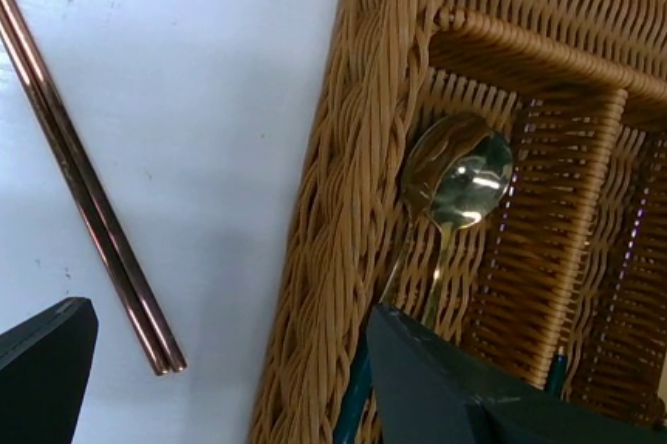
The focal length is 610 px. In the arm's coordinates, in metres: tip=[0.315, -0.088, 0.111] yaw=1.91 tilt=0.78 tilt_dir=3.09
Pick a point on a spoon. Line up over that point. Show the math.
Spoon: pixel (452, 136)
Spot straight below the gripper: (146, 247)
Offset right in the picture ≈ 0.117 m
Offset up in the picture ≈ 0.044 m
Picture right, in the arm's axes = (cos(yaw), sin(yaw)) = (cos(1.91), sin(1.91)) = (-0.333, 0.943)
Picture up, in the arm's axes = (-sin(yaw), cos(yaw)) = (-0.943, -0.333)
Move = offset right × picture right + offset up × picture up = 0.117 × (-0.333, 0.943) + 0.044 × (-0.943, -0.333) = (-0.080, 0.096) m
Goal = tip + move = (0.315, -0.088) + (-0.080, 0.096) = (0.235, 0.008) m
Length of the move = √((-0.080)² + 0.096²) = 0.125 m
Already lined up (within 0.02 m)? 0.125 ≥ 0.02, so no
